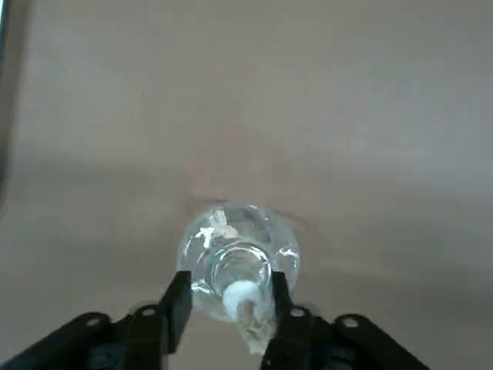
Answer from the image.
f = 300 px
how far do my fingers have to go to hit the alcohol lamp near (239, 261), each way

right: 4 millimeters / up: 10 millimeters / forward: 9 millimeters

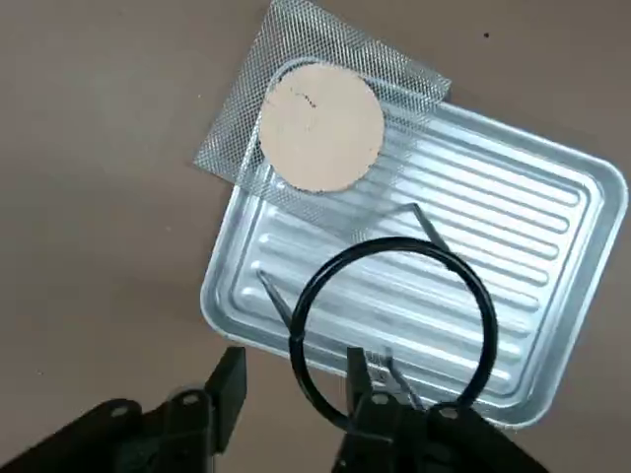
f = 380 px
how far do my fingers have to go to hit the ribbed silver tray near (552, 227), each way
A) left: 174 millimeters / up: 46 millimeters / forward: 125 millimeters
B) right: 174 millimeters / up: 46 millimeters / forward: 125 millimeters
C) right: 174 millimeters / down: 46 millimeters / forward: 125 millimeters
D) left: 174 millimeters / down: 46 millimeters / forward: 125 millimeters

B

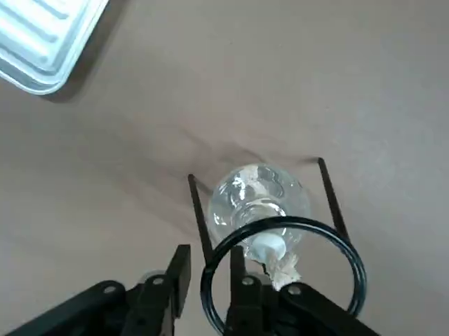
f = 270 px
how far do my fingers have to go to hit the alcohol lamp near (259, 199), each way
A) left: 35 millimeters / up: 19 millimeters / forward: 71 millimeters
B) right: 35 millimeters / up: 19 millimeters / forward: 71 millimeters

B

